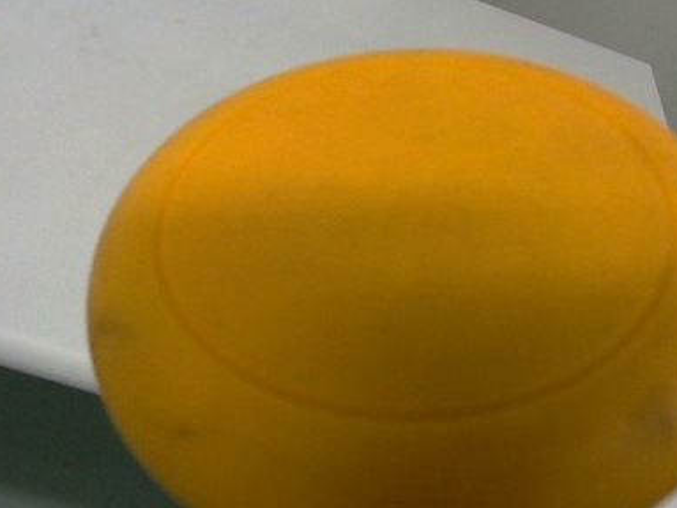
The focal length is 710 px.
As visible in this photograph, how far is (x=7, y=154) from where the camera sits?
382 millimetres

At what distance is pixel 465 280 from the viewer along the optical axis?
2.32 inches

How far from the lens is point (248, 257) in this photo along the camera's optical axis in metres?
0.061

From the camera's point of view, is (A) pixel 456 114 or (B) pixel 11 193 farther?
(B) pixel 11 193

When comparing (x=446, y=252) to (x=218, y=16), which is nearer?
(x=446, y=252)

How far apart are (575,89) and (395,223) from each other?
2.7 centimetres

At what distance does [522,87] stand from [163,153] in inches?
1.47

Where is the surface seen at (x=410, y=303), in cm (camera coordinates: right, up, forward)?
(0.6, -0.4, 5.8)

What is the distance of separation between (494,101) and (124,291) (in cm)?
4.0

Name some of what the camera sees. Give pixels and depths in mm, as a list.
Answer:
- yellow button (425, 308): 57 mm

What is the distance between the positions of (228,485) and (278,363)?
0.011 metres

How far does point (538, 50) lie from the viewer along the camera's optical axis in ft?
2.134

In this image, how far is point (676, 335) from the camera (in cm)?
5.6

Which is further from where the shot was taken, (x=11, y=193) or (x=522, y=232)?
(x=11, y=193)

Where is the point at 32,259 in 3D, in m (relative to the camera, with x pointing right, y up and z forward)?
(-0.148, -0.003, 0.339)

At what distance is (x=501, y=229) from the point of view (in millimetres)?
62

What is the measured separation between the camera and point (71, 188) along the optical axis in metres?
0.378

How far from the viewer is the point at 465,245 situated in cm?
6.1
